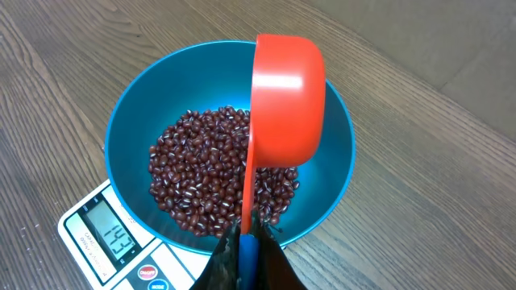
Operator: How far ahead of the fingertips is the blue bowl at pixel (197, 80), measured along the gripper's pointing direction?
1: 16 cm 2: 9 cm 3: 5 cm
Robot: 1: 16 cm
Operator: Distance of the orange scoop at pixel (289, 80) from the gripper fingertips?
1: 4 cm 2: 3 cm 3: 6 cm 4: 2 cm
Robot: 3: 6 cm
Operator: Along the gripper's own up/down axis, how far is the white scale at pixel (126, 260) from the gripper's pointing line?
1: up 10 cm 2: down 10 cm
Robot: 2: down 10 cm
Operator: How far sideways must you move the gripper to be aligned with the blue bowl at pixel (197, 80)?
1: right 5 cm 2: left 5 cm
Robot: 2: left 5 cm
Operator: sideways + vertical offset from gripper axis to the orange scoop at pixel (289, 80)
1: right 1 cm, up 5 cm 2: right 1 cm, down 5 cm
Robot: 1: right 1 cm, up 5 cm
